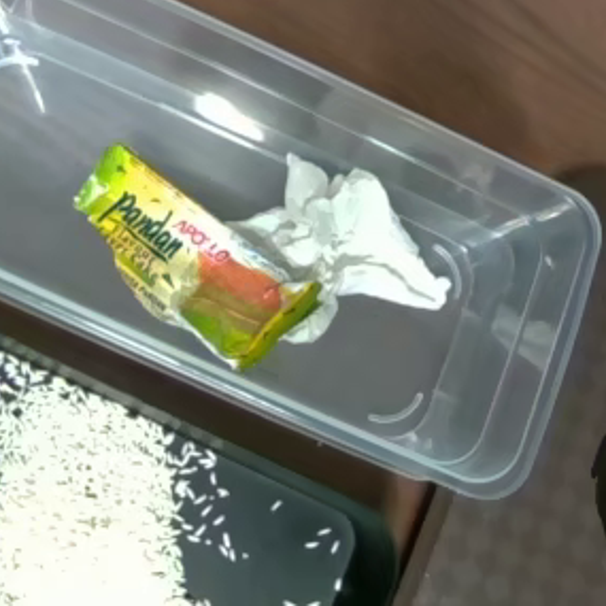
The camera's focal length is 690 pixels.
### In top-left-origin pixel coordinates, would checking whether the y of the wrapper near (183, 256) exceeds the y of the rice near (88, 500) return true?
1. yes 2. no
2.

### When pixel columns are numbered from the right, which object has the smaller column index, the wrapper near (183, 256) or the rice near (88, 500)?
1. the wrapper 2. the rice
1.

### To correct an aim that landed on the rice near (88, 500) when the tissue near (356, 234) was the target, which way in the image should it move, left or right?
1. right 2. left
1.

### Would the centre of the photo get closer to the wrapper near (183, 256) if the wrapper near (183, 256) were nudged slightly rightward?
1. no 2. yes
2.

